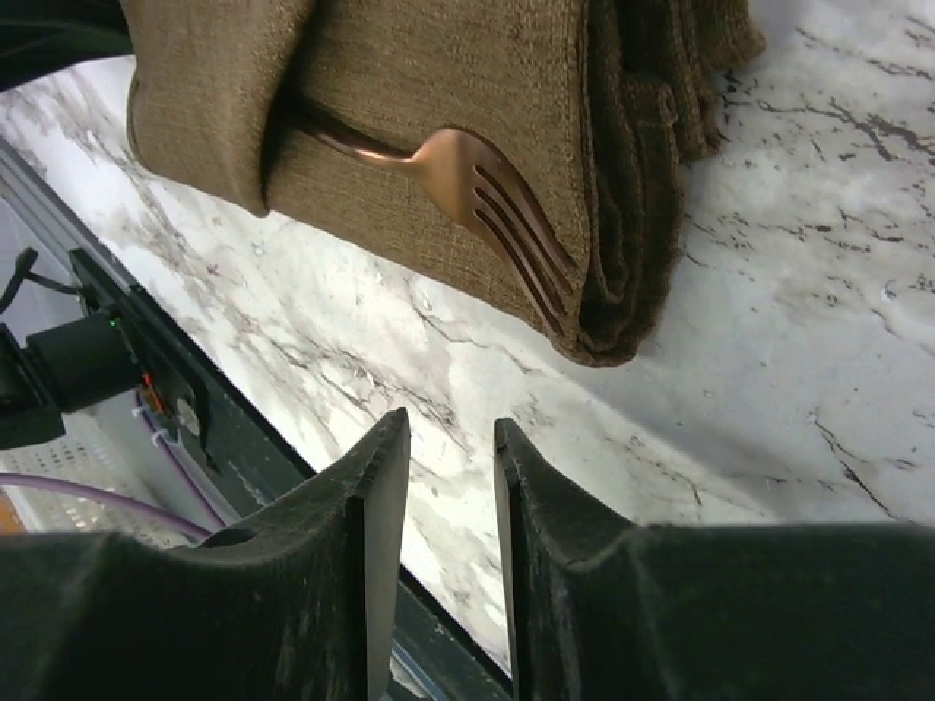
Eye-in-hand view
What is the projected distance from the fingertips to the brown napkin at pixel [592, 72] along the approach direction?
(A) 2.4 centimeters (B) 3.9 centimeters
Answer: (A)
Would you need to slide right to line up with the brown napkin?
(A) No (B) Yes
Answer: (B)
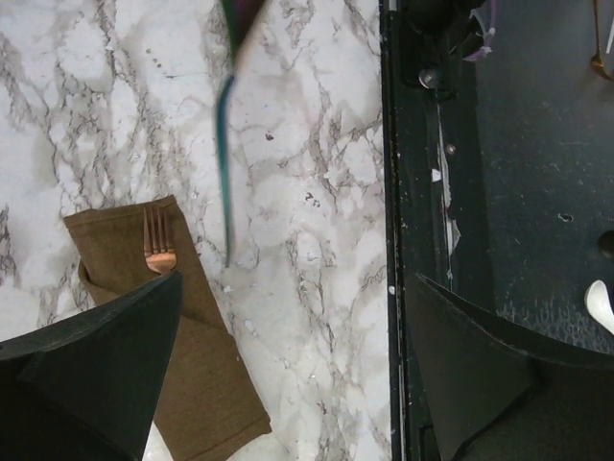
What is the projected distance from the fingertips to the brown napkin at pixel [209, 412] along the approach direction? (in cm)
Answer: 0.9 centimeters.
Would you need to slide right to line up with the thin fork at pixel [158, 247]?
(A) No (B) Yes
Answer: (A)
